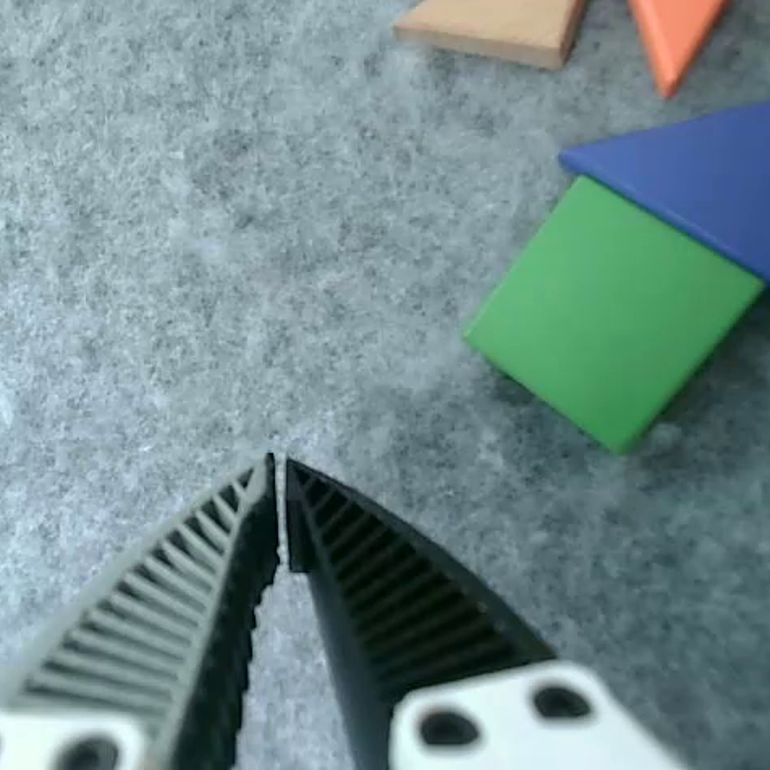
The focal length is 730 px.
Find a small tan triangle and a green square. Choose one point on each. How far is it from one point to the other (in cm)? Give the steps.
Small tan triangle: pixel (510, 26), depth ≈ 13.8 cm
Green square: pixel (615, 304), depth ≈ 12.5 cm
Difference across the image ≈ 5.6 cm
Depth difference = 13.8 - 12.5 = 1.3 cm
Distance = √(difference across the image² + depth difference²) = √(5.6² + 1.3²) = 5.7 cm
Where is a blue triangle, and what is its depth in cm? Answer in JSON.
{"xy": [762, 180], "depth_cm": 11.9}
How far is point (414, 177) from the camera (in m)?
0.150
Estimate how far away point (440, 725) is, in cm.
7.5
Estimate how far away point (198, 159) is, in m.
0.170
